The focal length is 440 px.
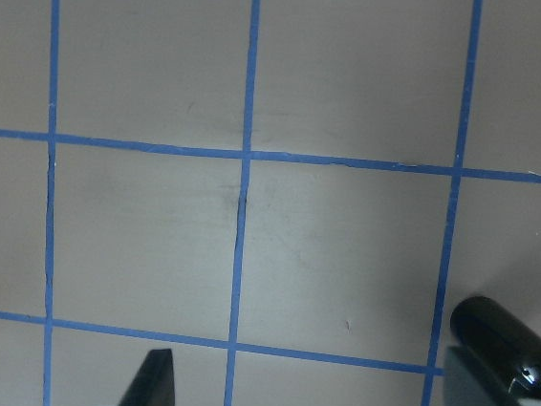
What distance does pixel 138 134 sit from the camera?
52.9 cm

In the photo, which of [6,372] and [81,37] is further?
[6,372]

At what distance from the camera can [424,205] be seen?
1.654 feet

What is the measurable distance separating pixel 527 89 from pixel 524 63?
28 millimetres

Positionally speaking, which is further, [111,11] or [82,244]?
[82,244]

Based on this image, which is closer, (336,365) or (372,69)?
(372,69)

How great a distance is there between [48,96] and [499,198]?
0.54 meters

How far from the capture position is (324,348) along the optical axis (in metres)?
0.54

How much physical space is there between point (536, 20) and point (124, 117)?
472 millimetres

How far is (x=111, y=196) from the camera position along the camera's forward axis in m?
0.54

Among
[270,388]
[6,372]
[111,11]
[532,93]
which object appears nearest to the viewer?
[532,93]

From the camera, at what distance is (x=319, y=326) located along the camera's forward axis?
0.54 m

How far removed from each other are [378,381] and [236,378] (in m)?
0.17

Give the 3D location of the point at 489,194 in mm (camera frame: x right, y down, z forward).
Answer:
(246, -10, 495)

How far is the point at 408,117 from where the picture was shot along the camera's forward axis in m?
0.49

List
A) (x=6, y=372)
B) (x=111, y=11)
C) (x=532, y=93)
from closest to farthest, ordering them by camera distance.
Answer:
1. (x=532, y=93)
2. (x=111, y=11)
3. (x=6, y=372)

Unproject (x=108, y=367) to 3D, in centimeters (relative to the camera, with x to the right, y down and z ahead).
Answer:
(-20.9, 21.2, 57.2)

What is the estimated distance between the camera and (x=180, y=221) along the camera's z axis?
53.7 centimetres

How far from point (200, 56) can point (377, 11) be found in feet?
0.67

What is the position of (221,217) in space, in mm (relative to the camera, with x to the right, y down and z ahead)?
(-59, 17, 531)

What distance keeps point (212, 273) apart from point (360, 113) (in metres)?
0.26

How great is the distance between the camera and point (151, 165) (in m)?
0.53

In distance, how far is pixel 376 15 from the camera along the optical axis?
0.48 meters
